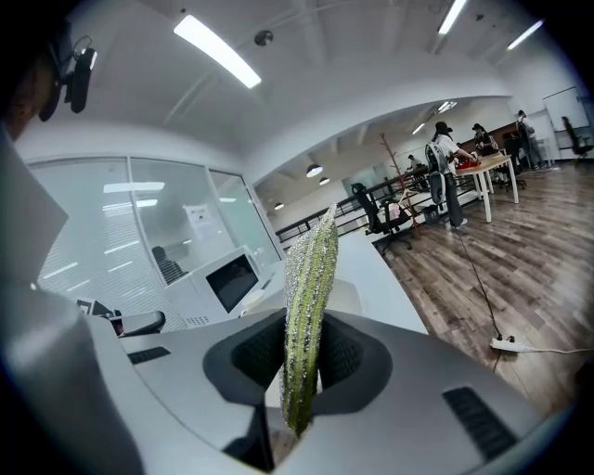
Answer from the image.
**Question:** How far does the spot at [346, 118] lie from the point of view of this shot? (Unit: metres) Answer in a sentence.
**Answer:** It's about 1.9 meters away.

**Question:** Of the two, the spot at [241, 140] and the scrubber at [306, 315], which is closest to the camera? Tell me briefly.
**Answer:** Closer: the scrubber at [306, 315]

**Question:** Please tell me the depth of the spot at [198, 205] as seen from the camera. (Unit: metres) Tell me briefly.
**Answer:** About 1.4 meters.

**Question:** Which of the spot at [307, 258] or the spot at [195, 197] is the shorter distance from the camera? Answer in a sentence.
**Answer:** The spot at [307, 258] is closer.

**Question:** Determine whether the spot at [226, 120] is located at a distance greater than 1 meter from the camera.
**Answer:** Yes

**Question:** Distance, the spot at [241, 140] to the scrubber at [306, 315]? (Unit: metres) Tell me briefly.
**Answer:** 3.4 meters or so.

